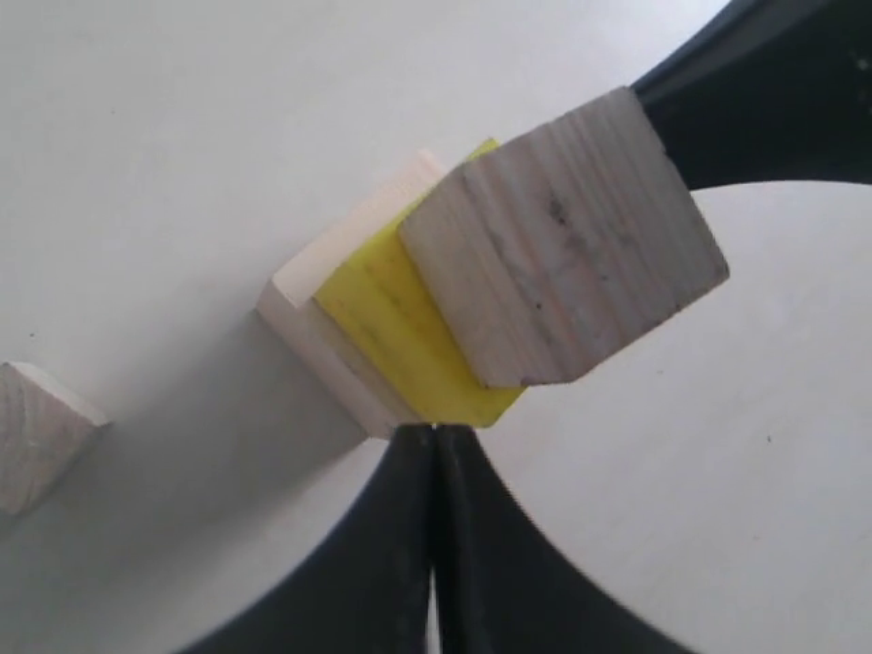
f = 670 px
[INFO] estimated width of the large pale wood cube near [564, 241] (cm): 6.4
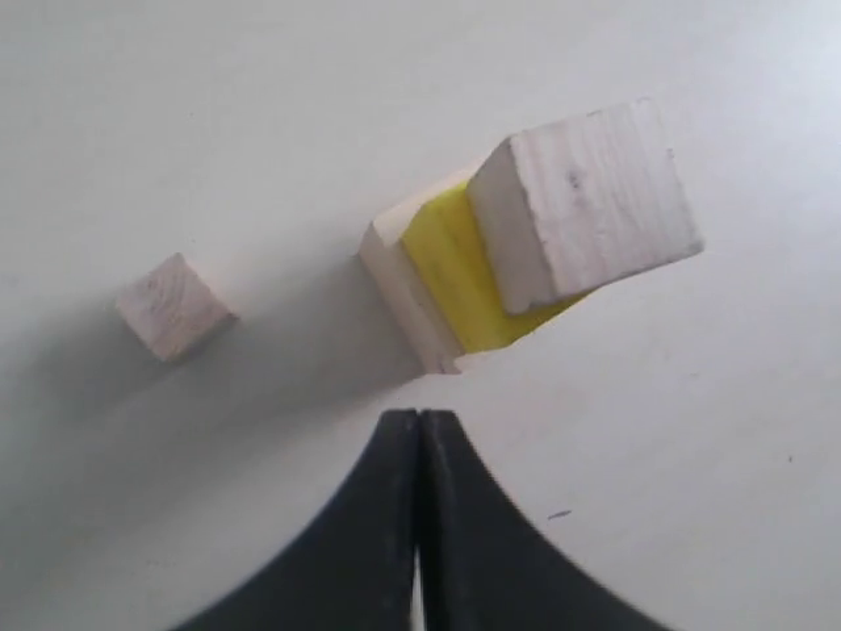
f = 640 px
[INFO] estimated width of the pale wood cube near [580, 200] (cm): 6.1
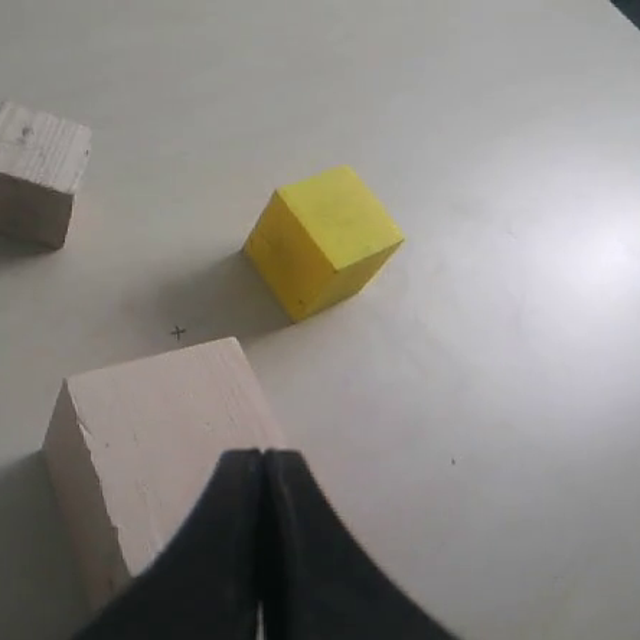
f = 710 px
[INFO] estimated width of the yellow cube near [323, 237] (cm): 8.2
